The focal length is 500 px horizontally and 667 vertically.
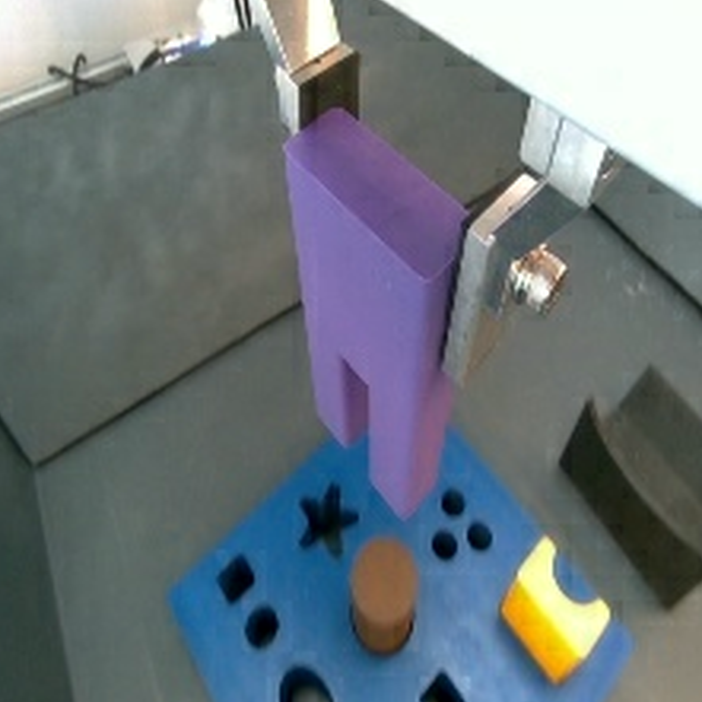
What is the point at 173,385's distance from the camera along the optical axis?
0.494 meters

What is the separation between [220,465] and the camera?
45.0 centimetres

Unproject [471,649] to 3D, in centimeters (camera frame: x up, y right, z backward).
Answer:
(-14.9, 8.0, -32.3)

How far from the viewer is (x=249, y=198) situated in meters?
0.505

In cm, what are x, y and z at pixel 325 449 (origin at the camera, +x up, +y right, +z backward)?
(-5.9, -2.0, -39.8)

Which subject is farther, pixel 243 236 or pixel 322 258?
pixel 243 236

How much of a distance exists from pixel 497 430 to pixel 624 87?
1.362ft

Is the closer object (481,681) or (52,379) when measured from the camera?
(481,681)

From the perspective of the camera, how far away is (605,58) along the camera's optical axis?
0.066 m

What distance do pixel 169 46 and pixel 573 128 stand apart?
2.369 ft

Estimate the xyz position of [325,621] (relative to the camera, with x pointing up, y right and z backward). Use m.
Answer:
(-0.138, -0.017, -0.334)

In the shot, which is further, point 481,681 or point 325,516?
point 325,516

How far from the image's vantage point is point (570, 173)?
0.097 m

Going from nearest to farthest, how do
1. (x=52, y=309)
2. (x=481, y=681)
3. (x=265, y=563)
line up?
(x=481, y=681) < (x=265, y=563) < (x=52, y=309)

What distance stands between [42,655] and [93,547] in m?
0.074

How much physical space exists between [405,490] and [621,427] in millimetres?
352

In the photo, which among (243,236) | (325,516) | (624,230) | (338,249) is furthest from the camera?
(624,230)

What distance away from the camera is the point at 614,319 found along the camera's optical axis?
52.1 centimetres

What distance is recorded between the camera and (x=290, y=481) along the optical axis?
1.264 feet

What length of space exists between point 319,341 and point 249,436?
30.0cm

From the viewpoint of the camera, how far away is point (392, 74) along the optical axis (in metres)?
0.551

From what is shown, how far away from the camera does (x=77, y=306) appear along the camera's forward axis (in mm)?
455

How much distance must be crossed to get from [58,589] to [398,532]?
279 mm
